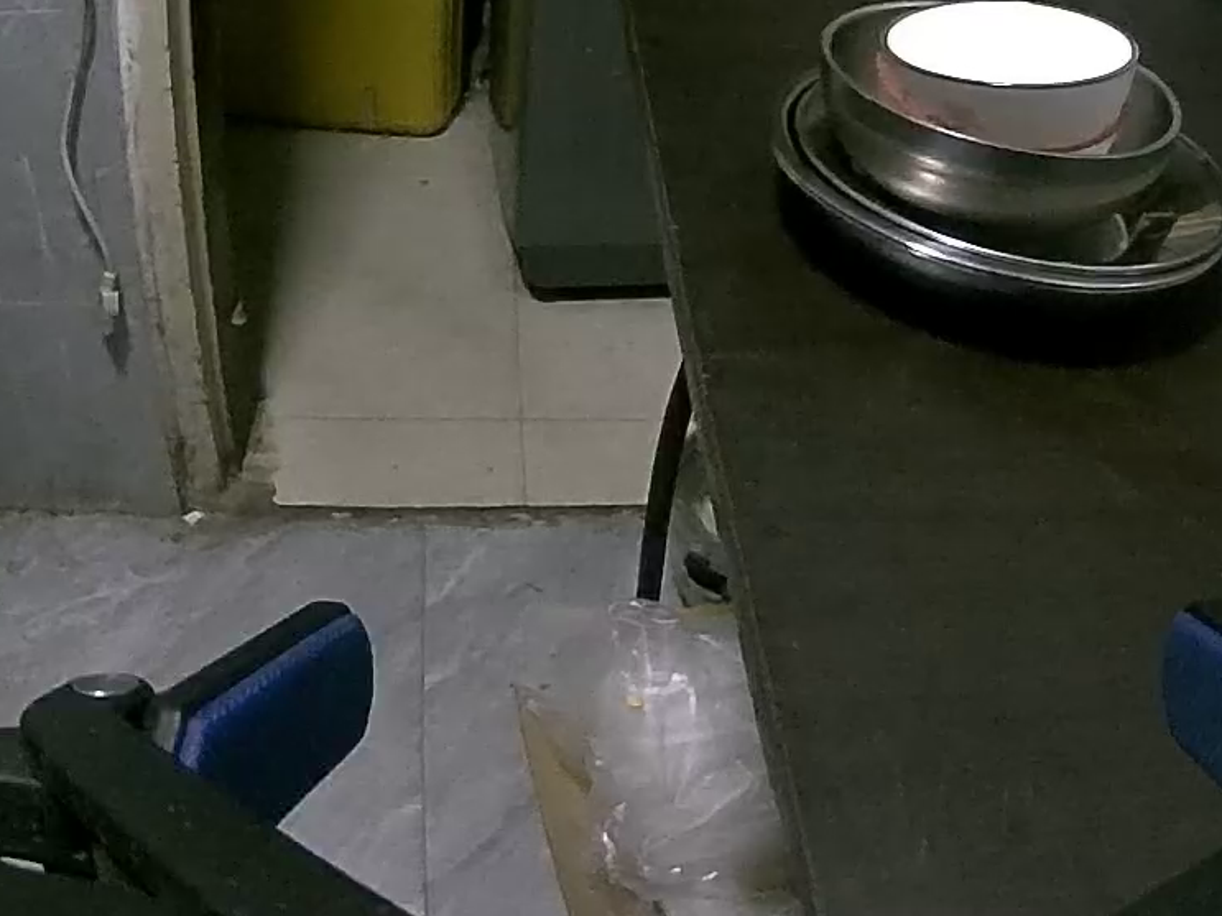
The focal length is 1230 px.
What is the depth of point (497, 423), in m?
1.435
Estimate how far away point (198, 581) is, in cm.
117.1
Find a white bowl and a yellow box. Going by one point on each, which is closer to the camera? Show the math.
White bowl: pixel (995, 71), depth ≈ 38.8 cm
Yellow box: pixel (328, 33), depth ≈ 180.6 cm
Depths: 38.8 < 180.6
Closer: white bowl
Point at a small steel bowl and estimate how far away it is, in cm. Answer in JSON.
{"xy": [931, 168], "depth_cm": 38.0}
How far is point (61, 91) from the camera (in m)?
0.940
